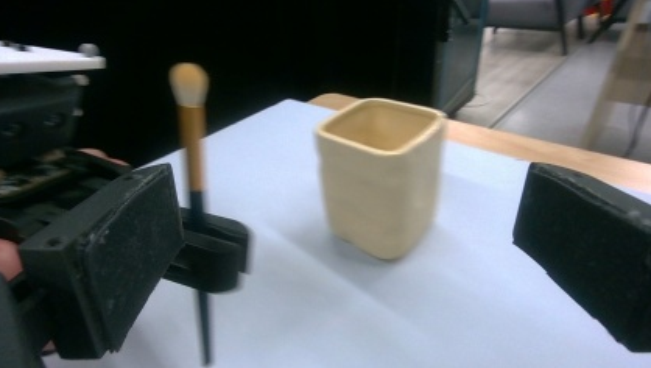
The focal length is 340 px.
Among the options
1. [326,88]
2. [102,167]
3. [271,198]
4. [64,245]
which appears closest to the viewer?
[64,245]

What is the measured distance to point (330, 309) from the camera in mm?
261

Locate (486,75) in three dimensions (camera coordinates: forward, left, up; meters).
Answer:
(2.588, -1.234, 0.830)

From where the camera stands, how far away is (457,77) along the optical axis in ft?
5.836

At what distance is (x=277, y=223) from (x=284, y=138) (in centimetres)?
19.1

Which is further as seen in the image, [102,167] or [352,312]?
[352,312]

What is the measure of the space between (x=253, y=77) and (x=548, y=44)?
311.7cm

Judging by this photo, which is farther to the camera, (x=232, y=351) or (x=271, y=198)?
(x=271, y=198)

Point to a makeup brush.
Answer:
(192,144)

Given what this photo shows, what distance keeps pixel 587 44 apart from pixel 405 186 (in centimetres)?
368.9

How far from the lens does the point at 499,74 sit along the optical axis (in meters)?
2.597

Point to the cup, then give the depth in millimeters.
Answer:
(382,176), 236 millimeters

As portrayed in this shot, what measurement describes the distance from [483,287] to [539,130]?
1.921 m

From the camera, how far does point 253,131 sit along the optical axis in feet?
1.750

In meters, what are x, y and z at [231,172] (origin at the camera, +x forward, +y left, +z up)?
(0.442, 0.123, 0.015)

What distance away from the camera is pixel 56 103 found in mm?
158

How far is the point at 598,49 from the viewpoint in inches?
110.21

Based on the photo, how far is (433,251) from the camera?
0.298 m

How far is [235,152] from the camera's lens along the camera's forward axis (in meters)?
0.485
